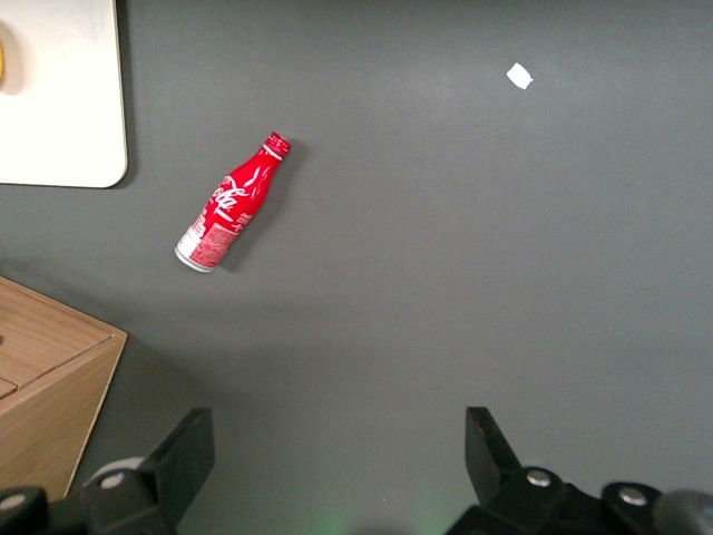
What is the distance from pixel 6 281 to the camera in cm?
56.2

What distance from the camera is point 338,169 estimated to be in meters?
0.537

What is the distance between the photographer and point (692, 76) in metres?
0.503

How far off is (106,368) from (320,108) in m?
0.435

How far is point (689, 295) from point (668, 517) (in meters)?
0.606

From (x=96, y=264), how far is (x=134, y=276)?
0.172 ft

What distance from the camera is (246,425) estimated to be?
606 millimetres

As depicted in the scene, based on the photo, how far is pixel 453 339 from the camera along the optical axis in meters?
0.577

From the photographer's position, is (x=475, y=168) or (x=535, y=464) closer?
(x=475, y=168)

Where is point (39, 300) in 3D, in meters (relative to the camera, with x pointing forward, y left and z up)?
(0.555, 0.421, -0.042)

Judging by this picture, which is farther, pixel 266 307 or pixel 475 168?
pixel 266 307

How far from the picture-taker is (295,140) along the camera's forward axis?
0.532m

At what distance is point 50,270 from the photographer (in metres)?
0.567

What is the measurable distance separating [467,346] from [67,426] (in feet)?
1.691

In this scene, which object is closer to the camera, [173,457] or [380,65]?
[173,457]

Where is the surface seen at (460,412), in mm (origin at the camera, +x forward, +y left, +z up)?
(598, -138, -202)

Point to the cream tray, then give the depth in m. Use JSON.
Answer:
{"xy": [68, 124], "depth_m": 0.527}

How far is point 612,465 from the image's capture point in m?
0.610
